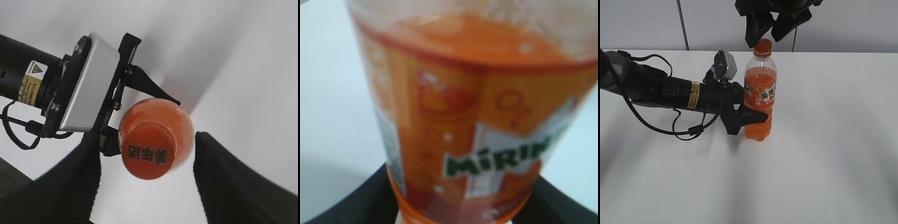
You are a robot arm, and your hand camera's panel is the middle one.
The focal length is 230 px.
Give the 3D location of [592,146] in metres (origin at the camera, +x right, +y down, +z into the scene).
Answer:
(0.134, 0.039, 0.215)

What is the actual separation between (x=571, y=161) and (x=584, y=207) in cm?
14.5

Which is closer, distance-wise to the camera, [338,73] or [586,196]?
[586,196]

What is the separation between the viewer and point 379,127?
20.4 cm

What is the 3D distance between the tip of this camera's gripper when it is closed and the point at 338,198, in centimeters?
9.0

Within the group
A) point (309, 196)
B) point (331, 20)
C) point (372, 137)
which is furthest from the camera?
point (331, 20)

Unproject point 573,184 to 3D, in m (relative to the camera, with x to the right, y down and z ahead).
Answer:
(0.098, 0.064, 0.184)

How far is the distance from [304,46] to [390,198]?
0.261 meters

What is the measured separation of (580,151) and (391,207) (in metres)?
0.182

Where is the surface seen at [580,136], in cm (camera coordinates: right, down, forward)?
(12.6, 3.1, 22.2)

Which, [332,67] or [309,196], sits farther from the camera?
[332,67]

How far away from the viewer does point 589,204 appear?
0.569 ft

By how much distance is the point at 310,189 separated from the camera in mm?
158

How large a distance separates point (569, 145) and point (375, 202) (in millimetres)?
190

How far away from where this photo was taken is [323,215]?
0.233 feet

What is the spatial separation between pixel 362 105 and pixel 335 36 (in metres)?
0.139

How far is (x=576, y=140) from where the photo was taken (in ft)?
0.715

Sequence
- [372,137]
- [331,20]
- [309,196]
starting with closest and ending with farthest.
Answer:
1. [309,196]
2. [372,137]
3. [331,20]

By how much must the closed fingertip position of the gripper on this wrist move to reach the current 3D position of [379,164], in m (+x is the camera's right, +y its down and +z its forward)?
(-0.056, 0.011, 0.059)

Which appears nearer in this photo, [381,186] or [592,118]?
[381,186]

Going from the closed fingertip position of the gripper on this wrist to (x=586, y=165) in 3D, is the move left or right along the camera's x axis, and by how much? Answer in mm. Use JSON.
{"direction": "right", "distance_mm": 115}

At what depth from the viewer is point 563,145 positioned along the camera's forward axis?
21.2 cm

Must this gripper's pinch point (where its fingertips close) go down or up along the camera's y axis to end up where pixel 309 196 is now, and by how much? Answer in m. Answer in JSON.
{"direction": "down", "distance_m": 0.026}

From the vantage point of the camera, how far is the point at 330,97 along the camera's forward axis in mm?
223

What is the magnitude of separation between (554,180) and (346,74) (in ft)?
0.747

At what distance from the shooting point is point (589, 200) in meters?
0.175

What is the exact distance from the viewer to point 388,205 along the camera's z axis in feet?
0.308
